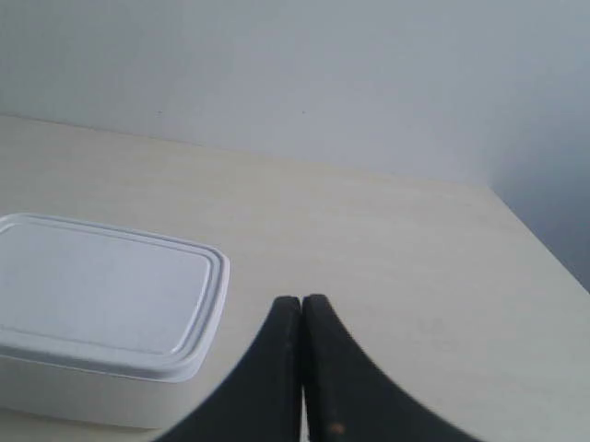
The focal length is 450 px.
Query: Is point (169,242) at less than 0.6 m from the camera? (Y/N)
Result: Y
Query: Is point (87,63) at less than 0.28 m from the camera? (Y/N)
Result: N
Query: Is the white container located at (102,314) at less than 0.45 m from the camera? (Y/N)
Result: Y
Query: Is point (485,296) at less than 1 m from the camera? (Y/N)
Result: Y
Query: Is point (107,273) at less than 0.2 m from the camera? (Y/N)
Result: N
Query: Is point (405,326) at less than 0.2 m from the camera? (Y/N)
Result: N
